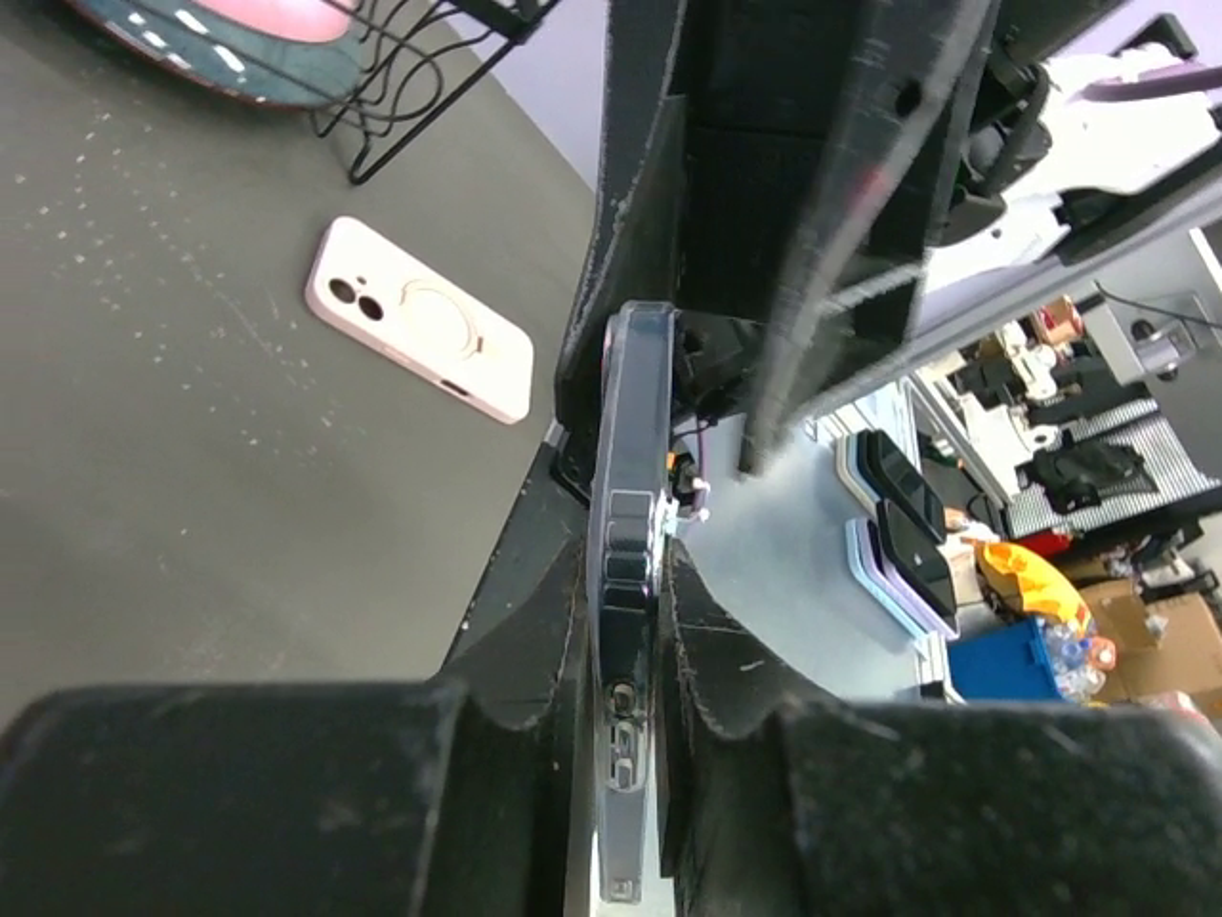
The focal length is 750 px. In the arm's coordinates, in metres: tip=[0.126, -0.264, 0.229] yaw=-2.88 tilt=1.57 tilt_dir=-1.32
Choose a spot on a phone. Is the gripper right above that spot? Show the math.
Phone: pixel (371, 291)
Where the gripper would land: (207, 780)
Gap right in the image: about -0.008 m (as if seen from straight overhead; perspective puts the point's pixel right of the landing spot)
Gap up in the image: about 0.259 m
Image right, in the arm's axes = (cos(yaw), sin(yaw)) = (cos(-2.88), sin(-2.88)) = (-0.966, -0.259)
Image up, in the arm's axes = (-sin(yaw), cos(yaw)) = (0.259, -0.966)
Move = gap right * image right + gap up * image up = -0.008 * (-0.966, -0.259) + 0.259 * (0.259, -0.966) = (0.075, -0.248) m
Target = tip + move = (0.126, -0.264) + (0.075, -0.248) = (0.201, -0.512) m
Length of the move = sqrt(0.075^2 + (-0.248)^2) = 0.259 m
Lined up (within 0.02 m)? 0.259 >= 0.02, so no
